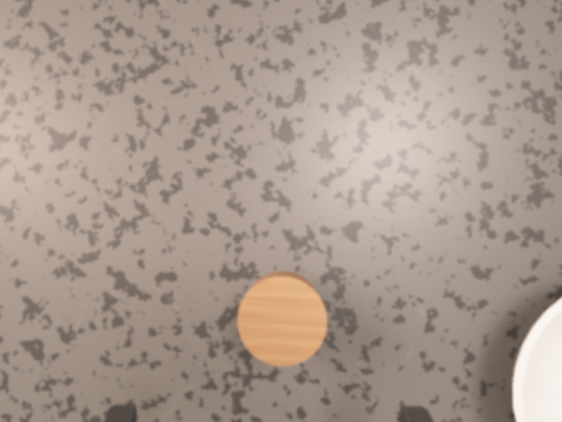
Estimate the distance between the camera and the cylinder at x=282, y=319. Give it in metres.
Answer:
About 0.160 m.
Estimate the distance between the camera and pixel x=534, y=140. Give it in metres.
Answer:
About 0.200 m.
Estimate the distance between the camera and pixel x=319, y=242. Give it in metres.
Answer:
About 0.198 m.
Estimate the distance between the camera and pixel x=466, y=397. Give it in metres.
Answer:
About 0.193 m.
Estimate the distance between the camera and pixel x=94, y=281. Give it in metres.
Answer:
About 0.198 m.
Estimate the distance between the camera and pixel x=119, y=0. Give it in metres.
Answer:
About 0.208 m.
pixel x=479, y=254 further than 0.36 m from cam
(Y/N)
Answer:
N
What is the depth value of pixel x=159, y=409, in metres?
Answer:
Depth: 0.194 m.
